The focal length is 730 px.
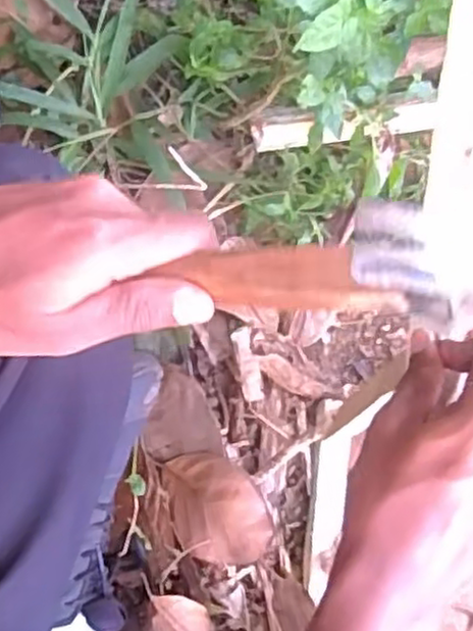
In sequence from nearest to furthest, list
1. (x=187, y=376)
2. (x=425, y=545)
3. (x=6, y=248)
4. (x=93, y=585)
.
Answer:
(x=6, y=248) < (x=425, y=545) < (x=93, y=585) < (x=187, y=376)

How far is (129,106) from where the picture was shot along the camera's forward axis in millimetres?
638

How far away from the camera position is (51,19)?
2.091 ft

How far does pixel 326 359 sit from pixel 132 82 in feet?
0.940

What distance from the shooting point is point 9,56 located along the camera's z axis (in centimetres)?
63.0

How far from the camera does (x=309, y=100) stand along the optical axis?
0.488 meters

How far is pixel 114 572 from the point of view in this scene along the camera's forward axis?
0.545m

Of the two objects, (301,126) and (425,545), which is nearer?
(425,545)

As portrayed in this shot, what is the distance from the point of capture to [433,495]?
305 millimetres

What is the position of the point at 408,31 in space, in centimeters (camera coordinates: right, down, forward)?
(13.8, -22.9, 59.8)

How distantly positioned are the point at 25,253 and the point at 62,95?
0.364 m

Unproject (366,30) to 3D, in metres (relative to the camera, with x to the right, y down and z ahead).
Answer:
(0.084, -0.185, 0.479)

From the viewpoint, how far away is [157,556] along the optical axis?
0.542 metres

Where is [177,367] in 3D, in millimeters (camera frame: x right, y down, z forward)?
(-47, 41, 580)

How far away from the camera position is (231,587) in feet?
1.738

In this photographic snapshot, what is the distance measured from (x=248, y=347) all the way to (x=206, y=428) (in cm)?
7.0

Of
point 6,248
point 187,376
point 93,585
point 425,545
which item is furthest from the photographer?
point 187,376

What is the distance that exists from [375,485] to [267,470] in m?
0.267

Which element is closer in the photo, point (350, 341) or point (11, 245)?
point (11, 245)

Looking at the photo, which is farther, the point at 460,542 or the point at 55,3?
the point at 55,3

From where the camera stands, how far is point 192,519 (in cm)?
54.2

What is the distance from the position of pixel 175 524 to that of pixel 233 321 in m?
0.162

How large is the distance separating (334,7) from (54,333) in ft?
0.936
